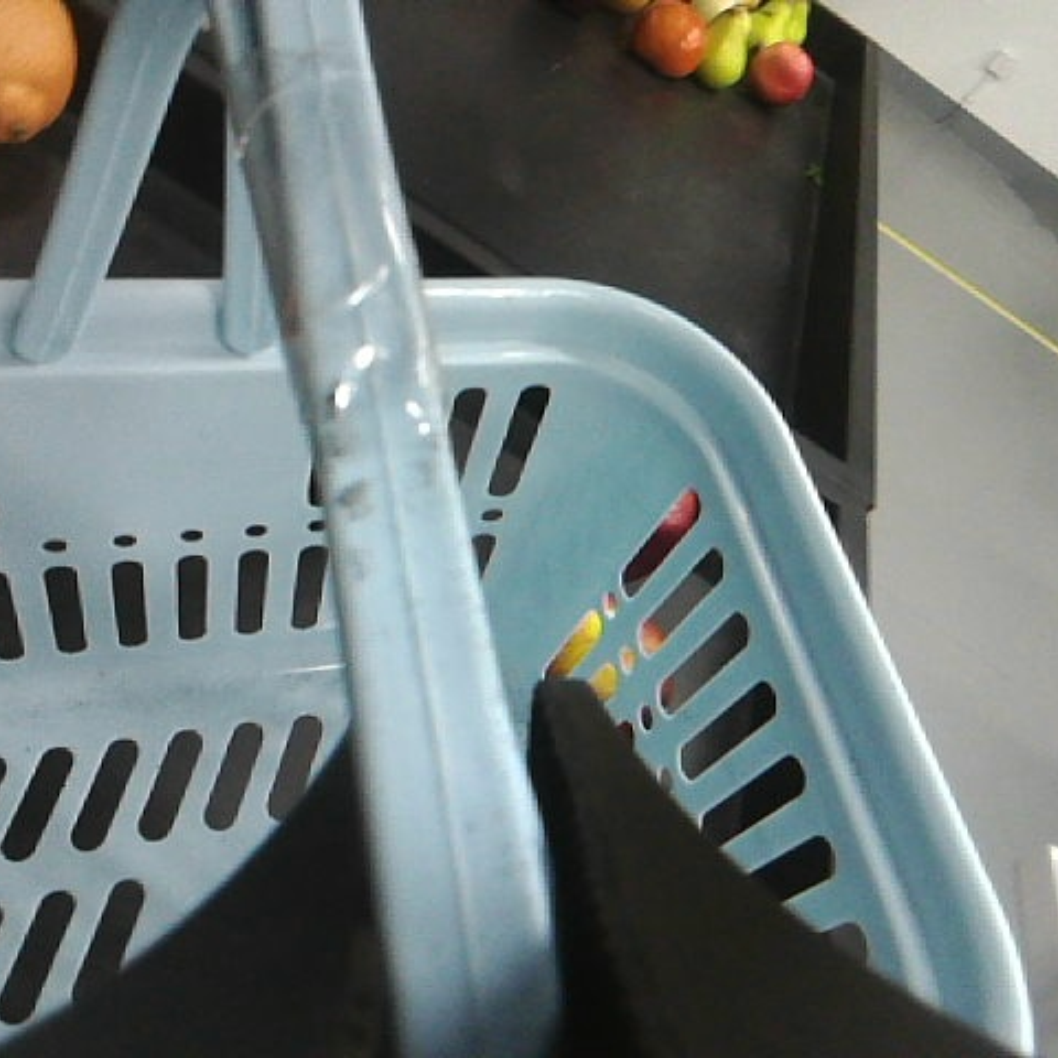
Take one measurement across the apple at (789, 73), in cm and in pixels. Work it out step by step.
Actual size ≈ 8.1 cm
Edges: (748, 73), (814, 73)
Size in pixels = 814 − 748 = 66 px
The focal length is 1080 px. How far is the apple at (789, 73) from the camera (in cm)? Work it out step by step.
Depth = focal length × actual size ÷ size in pixels = 1080 × 8.1 ÷ 66 = 132.5 cm
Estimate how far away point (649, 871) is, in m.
0.08
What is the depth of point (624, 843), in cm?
8.3
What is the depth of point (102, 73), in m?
0.18
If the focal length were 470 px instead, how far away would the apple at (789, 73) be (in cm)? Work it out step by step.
Depth = focal length × actual size ÷ size in pixels = 470 × 8.1 ÷ 66 = 57.7 cm
